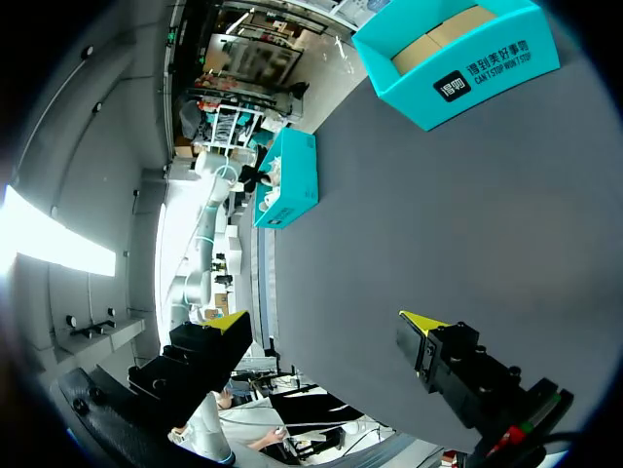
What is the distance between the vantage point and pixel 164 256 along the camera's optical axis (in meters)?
3.728

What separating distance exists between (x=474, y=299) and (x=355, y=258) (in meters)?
0.308

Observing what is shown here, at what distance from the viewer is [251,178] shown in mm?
825

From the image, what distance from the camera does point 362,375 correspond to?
0.445 metres

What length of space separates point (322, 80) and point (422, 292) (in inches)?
130.74

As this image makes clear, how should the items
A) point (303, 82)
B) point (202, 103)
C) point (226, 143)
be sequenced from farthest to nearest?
point (226, 143), point (303, 82), point (202, 103)

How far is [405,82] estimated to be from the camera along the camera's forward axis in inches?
8.67

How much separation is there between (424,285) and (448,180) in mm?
193

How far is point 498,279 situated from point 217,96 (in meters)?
3.586

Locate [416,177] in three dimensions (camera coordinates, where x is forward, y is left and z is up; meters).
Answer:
(0.363, -0.180, 0.123)

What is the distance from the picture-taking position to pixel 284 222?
875 mm

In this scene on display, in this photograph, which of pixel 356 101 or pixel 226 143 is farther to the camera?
pixel 226 143

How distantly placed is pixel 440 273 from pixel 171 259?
5.172 meters

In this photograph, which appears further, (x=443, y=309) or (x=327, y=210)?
(x=327, y=210)

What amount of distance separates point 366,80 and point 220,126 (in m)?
3.583

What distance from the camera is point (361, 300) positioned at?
1.576 feet

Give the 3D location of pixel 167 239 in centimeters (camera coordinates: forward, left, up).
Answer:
(382.1, 374.3, 1.5)

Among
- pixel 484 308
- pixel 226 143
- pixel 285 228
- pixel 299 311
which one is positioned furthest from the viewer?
pixel 226 143

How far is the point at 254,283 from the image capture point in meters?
1.482

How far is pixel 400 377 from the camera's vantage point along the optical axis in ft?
1.134

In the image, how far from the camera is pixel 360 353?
46.1cm

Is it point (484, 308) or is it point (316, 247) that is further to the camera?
point (316, 247)

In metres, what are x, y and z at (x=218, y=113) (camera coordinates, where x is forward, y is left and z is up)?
(2.622, 1.797, 2.129)
